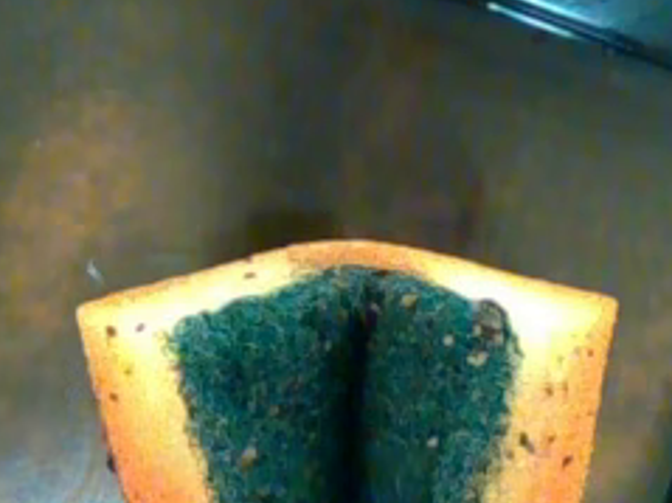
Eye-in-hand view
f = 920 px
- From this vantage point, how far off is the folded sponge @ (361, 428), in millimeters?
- 88 mm
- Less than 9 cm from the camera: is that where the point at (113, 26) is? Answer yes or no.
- No
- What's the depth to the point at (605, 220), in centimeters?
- 19.9 cm
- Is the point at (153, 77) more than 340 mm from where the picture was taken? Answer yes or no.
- No
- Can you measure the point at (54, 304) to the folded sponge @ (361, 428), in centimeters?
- 11.9 cm
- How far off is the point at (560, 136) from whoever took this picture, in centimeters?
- 19.8 cm
